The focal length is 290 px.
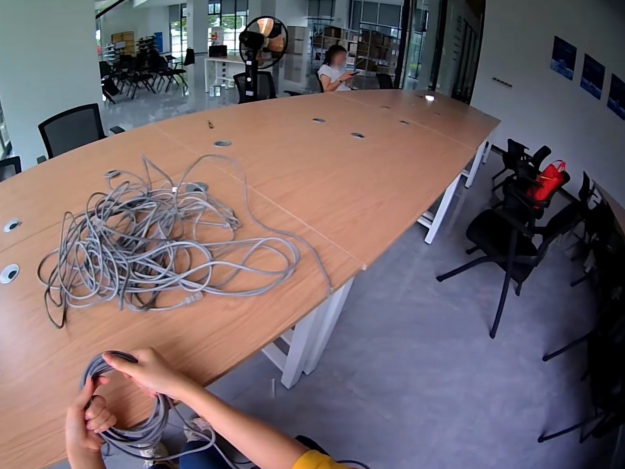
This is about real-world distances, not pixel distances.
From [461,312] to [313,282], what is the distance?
56.75 inches

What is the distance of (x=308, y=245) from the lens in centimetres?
62.5

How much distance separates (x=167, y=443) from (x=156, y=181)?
2.916 feet

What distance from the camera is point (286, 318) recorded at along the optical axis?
1.577 ft

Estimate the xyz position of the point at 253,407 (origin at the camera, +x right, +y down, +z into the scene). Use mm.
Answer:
(-193, 646, 913)

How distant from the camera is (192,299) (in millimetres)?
464

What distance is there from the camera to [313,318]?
30.41 inches

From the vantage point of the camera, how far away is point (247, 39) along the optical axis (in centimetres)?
158.8

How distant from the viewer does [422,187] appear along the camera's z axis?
975 millimetres

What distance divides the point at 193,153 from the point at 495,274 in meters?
2.243

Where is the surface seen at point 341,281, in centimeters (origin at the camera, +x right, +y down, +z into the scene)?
(5.9, 9.4, 57.5)

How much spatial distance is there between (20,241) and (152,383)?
23.74 inches

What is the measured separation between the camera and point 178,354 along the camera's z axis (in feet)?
1.245

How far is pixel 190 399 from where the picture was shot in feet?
0.982

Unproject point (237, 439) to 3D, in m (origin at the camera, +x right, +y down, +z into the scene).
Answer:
(-0.084, 0.265, 0.291)

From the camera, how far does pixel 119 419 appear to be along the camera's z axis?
0.894 ft

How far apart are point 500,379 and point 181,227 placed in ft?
5.409
